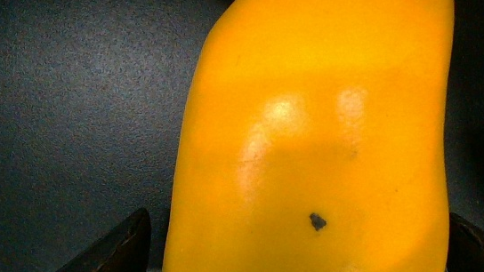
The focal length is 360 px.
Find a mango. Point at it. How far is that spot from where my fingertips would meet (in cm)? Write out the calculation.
Where the fingertips would meet: at (293, 224), depth ≈ 10.0 cm
Mango: at (311, 132), depth ≈ 6.5 cm
Forward = object depth − fingertip depth = 6.5 − 10.0 = -3.5 cm
Right of the fingertips ≈ 0.0 cm
Down from the fingertips ≈ -2.5 cm
Straight-line distance = √(forward² + right² + down²) = √((-3.5)² + 0.0² + (-2.5)²) = 4.3 cm
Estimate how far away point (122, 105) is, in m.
0.106
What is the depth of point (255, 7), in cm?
7.1
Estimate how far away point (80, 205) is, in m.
0.106
